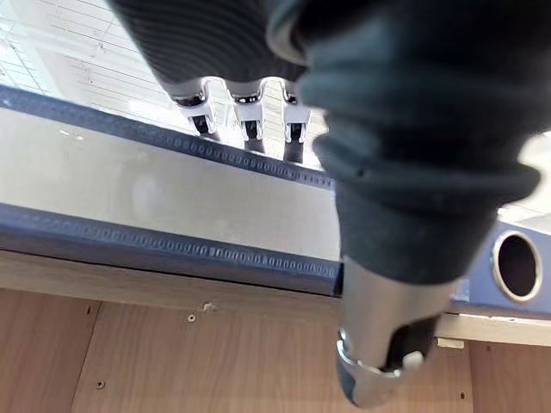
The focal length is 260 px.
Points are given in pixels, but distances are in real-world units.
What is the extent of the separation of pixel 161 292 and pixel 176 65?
0.336ft

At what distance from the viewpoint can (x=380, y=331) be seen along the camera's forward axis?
2.57 inches

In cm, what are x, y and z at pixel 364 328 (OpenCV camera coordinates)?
(2.2, 3.0, 6.8)

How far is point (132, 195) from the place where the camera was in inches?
3.39

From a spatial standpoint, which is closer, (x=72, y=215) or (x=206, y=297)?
(x=72, y=215)

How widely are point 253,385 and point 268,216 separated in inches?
12.97

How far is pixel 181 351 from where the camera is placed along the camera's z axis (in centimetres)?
31.9

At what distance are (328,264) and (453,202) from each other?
0.05 m

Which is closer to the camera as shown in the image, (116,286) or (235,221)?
(235,221)

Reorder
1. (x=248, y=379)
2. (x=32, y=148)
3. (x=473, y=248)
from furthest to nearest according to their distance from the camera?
1. (x=248, y=379)
2. (x=32, y=148)
3. (x=473, y=248)

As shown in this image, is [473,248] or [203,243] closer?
[473,248]

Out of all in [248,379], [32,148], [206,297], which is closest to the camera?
[32,148]

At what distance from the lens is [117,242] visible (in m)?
0.09

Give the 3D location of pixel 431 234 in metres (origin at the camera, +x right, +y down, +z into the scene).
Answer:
(0.029, 0.004, 0.050)

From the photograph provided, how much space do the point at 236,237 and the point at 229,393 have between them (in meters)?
0.33

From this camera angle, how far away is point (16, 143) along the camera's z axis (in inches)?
3.06

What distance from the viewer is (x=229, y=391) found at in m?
0.33

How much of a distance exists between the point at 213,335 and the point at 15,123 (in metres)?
0.31

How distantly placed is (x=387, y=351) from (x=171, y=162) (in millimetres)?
88

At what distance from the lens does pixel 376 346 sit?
0.224 ft

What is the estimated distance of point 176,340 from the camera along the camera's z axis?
319 millimetres

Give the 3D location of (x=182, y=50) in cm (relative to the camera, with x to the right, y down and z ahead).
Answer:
(-2.4, -3.8, 6.1)

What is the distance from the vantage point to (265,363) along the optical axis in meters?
0.34
